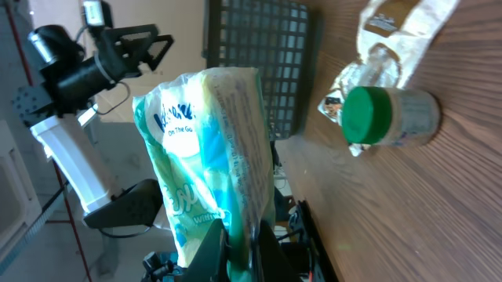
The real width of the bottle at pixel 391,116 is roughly 6.2 centimetres.
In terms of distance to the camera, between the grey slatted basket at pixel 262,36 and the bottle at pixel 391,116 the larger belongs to the grey slatted basket.
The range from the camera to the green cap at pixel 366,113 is 27.0 centimetres.
